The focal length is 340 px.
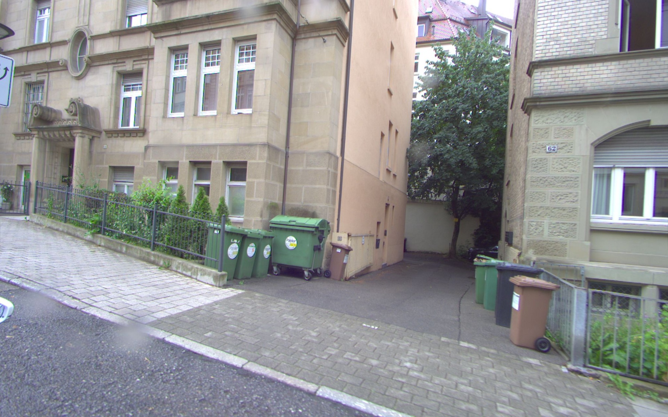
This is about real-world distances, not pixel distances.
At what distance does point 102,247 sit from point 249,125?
445 cm

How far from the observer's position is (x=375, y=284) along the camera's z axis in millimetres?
9812

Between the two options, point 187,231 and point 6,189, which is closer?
point 187,231

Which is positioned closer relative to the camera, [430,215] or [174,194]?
[174,194]

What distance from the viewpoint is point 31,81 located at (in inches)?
531

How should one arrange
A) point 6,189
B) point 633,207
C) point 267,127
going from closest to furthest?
point 267,127 < point 633,207 < point 6,189

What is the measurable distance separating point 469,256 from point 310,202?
1738 cm

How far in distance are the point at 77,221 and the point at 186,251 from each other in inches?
194

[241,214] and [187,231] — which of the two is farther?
[241,214]

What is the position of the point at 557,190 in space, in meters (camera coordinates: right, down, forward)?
(4.65, -0.56, 7.20)

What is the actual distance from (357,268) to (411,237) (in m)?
17.7

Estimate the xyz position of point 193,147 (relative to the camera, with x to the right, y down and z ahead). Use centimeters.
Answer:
(-384, -184, 930)

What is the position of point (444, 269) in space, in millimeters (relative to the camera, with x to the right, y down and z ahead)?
(5350, 2460, 16901)

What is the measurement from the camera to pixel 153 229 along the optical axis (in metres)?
7.69

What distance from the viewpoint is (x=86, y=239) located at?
28.0ft

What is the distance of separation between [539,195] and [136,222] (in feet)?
29.6

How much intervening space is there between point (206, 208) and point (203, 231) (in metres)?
0.49

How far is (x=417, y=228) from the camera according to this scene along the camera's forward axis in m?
27.3

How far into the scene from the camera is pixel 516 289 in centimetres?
501

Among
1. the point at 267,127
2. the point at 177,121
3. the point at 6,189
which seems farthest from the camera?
the point at 6,189

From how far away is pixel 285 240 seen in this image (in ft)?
27.1

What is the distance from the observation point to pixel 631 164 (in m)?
6.94

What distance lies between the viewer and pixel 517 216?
9.73 meters
